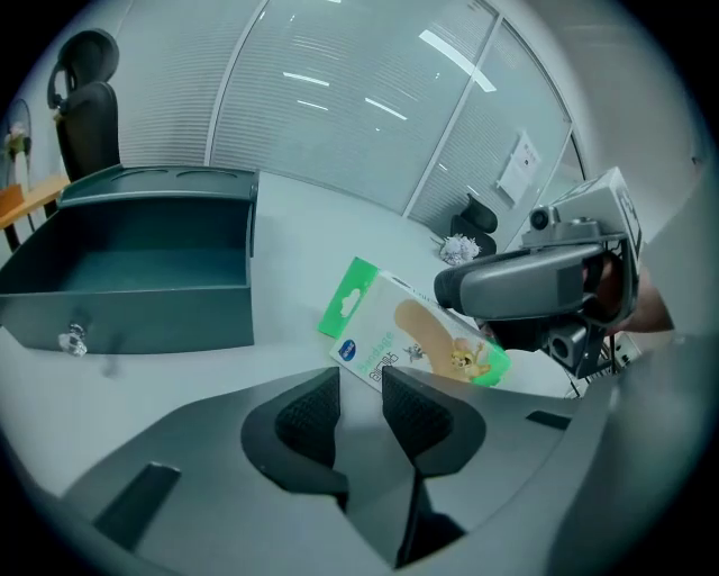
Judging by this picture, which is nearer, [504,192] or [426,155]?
[426,155]

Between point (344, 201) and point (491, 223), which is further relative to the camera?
point (491, 223)

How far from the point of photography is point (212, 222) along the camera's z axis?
5.53 inches

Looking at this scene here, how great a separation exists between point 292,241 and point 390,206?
0.881 m

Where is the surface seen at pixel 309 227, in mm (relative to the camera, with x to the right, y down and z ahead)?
(-99, -115, 315)

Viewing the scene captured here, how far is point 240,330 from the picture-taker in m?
0.102

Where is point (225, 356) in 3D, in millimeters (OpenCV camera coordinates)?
(-99, 51, 101)

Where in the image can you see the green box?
(135, 270)

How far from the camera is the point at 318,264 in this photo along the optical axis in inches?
9.06

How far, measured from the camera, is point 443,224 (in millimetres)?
1122

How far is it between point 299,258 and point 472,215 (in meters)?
1.162

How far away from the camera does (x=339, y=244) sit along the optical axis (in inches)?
12.13

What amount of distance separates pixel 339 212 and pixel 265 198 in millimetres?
220

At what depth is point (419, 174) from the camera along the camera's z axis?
867 millimetres

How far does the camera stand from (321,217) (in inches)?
15.45

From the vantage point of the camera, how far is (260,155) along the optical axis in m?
0.647

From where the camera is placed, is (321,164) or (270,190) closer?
(270,190)

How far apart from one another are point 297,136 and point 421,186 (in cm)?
74.1
